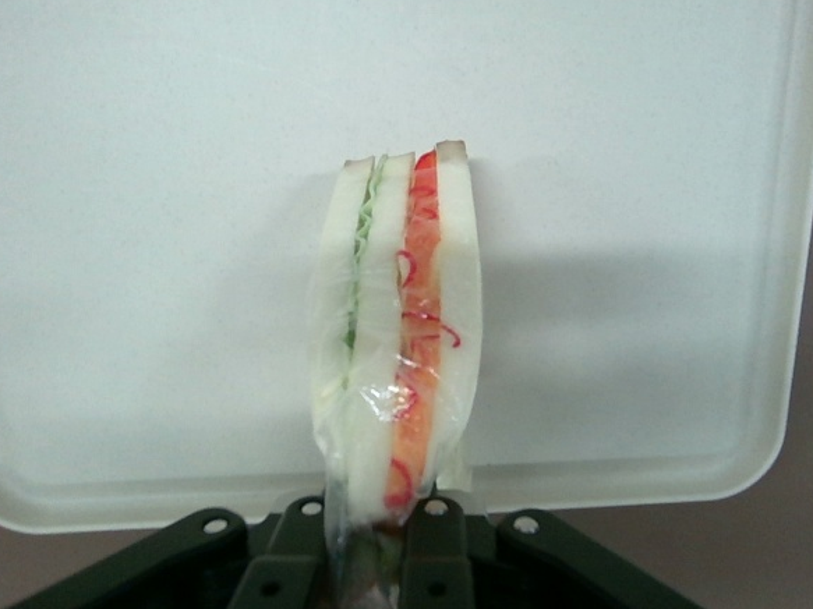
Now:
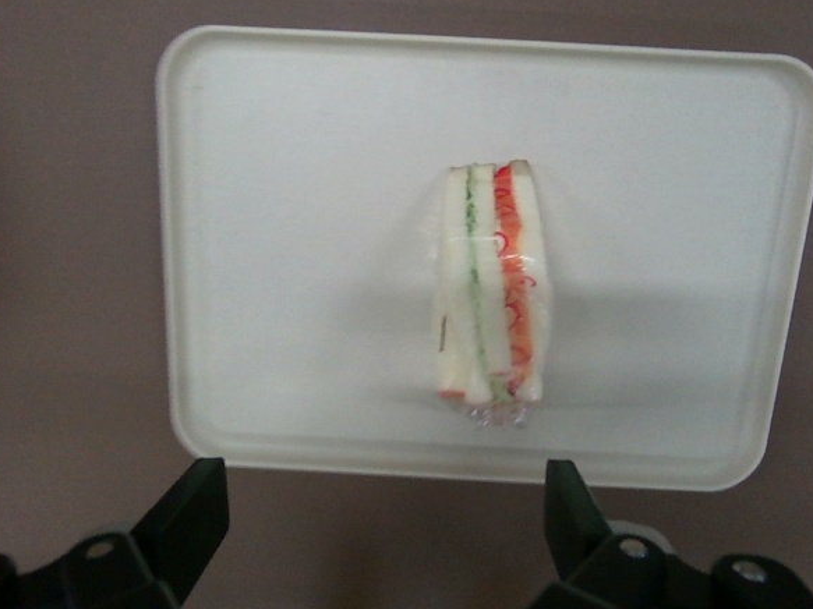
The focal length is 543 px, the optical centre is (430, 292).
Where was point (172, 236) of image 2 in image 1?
out of view
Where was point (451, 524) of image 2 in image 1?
hidden
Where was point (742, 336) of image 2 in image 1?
[745, 288]
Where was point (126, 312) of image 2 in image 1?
out of view
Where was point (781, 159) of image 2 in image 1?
[785, 32]
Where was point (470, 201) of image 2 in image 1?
moved
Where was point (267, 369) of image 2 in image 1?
[87, 391]
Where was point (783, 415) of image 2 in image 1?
[803, 391]
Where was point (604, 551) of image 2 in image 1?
on the gripper
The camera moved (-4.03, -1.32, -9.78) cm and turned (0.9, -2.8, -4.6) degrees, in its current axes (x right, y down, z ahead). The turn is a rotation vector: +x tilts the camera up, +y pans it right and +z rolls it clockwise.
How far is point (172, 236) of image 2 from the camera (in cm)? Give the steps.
Match in image 1: out of view, so can't triangulate
Depth by eye ~ 33.0 cm
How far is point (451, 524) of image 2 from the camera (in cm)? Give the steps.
Match in image 1: hidden, so can't triangulate
Depth by eye ~ 36.5 cm
